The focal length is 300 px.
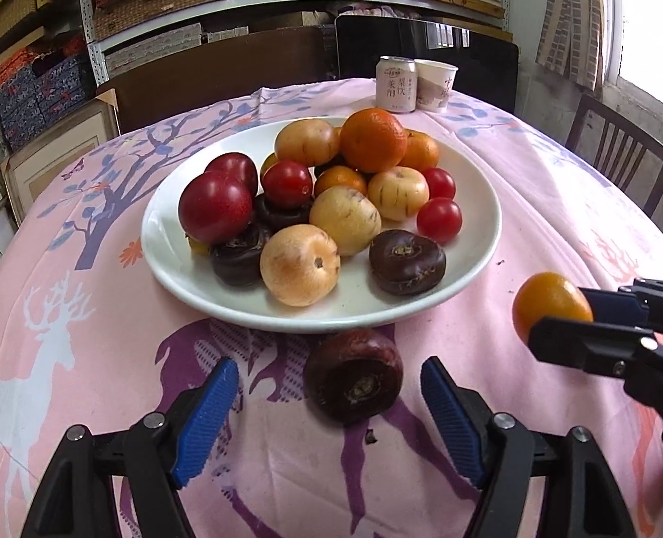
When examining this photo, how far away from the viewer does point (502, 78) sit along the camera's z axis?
107.7cm

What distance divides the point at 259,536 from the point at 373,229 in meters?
0.166

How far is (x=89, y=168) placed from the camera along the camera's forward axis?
14.39 inches

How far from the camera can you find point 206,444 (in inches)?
2.99

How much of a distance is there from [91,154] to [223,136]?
0.325 m

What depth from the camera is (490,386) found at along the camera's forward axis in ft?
0.421

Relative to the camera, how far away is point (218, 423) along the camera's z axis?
0.292ft

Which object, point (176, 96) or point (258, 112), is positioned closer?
point (258, 112)

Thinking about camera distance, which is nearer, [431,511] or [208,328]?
[431,511]

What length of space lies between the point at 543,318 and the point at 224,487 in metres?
0.150

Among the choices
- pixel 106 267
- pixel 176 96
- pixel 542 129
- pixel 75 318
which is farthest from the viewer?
pixel 542 129

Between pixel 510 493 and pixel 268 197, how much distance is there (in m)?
0.179

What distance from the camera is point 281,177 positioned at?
0.167 m

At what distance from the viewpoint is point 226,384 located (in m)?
0.101

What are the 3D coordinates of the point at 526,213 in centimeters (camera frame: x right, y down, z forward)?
(17.6, -5.2, 22.3)

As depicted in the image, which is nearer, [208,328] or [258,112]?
[208,328]

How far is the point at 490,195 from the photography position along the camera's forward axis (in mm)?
185

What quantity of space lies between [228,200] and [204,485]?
142mm

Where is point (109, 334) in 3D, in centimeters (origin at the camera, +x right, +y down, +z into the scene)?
(-14.8, 4.1, 15.3)

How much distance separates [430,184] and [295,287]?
0.429 feet

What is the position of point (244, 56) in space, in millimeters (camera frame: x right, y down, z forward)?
(-318, -800, 866)

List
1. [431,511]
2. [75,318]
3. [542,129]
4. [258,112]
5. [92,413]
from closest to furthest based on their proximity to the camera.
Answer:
[431,511] → [92,413] → [75,318] → [258,112] → [542,129]

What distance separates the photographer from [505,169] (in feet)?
0.911
